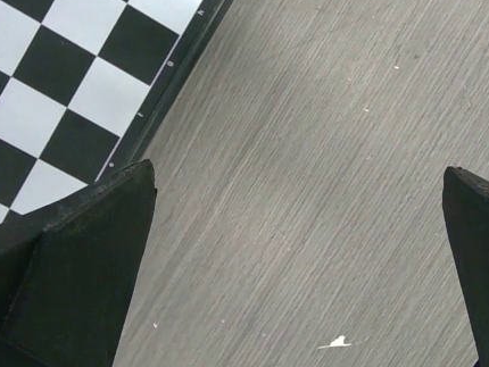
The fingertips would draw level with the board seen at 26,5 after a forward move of 146 mm.
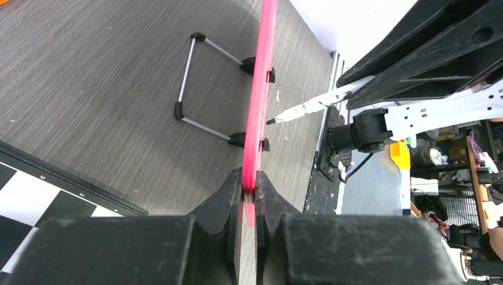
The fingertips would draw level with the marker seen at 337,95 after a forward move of 59 mm.
